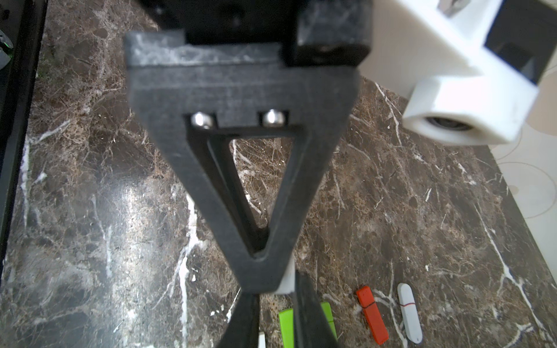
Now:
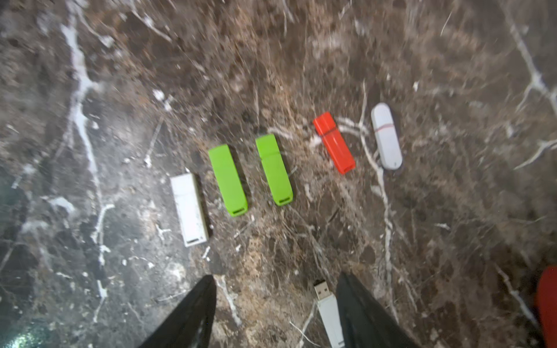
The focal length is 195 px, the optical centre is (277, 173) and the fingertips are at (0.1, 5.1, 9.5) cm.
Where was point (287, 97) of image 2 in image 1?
[337, 268]
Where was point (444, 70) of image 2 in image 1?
[445, 256]
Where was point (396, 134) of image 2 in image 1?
[416, 311]
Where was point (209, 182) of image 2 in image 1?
[274, 341]
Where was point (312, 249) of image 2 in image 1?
out of view
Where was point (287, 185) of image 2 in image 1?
out of view
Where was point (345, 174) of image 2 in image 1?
[380, 344]
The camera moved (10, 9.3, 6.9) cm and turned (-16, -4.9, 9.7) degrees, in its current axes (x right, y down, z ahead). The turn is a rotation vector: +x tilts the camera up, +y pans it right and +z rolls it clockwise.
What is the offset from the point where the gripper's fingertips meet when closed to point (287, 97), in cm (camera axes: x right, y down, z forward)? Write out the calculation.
Match in image 1: (337, 268)
Lens distortion: small, but non-square pixels can throw off triangulation
Depth ≈ 18.8 cm
Right of the camera ≈ 0.9 cm
Down from the camera ≈ -6.8 cm
From the fingertips = (right, down, depth) - fingertips = (0.9, -6.8, 18.8) - (0.1, 5.1, 9.5) = (0.8, -11.9, 9.3) cm
Between the fingers? no
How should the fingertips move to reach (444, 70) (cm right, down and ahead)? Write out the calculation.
Match in image 1: (445, 256)
Lens distortion: small, but non-square pixels can throw off triangulation
Depth ≈ 20.8 cm
Right of the camera ≈ 17.8 cm
Down from the camera ≈ -10.2 cm
From the fingertips = (right, down, depth) - fingertips = (17.8, -10.2, 20.8) - (0.1, 5.1, 9.5) = (17.7, -15.3, 11.3) cm
Between the fingers? no
